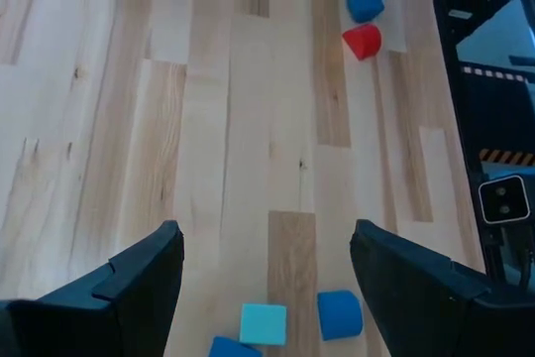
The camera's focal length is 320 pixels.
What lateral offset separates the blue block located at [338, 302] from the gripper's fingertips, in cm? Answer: 7.6 right
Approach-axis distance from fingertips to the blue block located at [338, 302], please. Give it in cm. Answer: 12.4
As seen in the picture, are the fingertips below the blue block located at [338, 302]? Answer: no
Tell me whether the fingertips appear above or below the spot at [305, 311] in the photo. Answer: above
